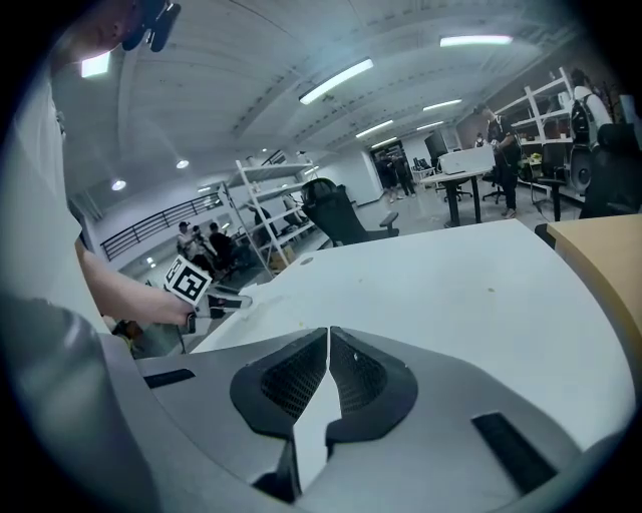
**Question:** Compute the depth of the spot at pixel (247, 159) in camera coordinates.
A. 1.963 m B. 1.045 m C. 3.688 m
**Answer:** A.

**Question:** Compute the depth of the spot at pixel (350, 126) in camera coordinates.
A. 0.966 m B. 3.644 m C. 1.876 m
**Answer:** B.

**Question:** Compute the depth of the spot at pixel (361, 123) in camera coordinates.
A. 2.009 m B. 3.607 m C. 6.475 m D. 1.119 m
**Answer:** B.

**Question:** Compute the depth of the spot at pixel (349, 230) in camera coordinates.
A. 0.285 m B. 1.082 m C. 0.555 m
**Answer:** B.

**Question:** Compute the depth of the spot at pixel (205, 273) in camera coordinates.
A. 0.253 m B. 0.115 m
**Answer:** A.

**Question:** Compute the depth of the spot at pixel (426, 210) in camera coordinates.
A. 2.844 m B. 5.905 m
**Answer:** A.

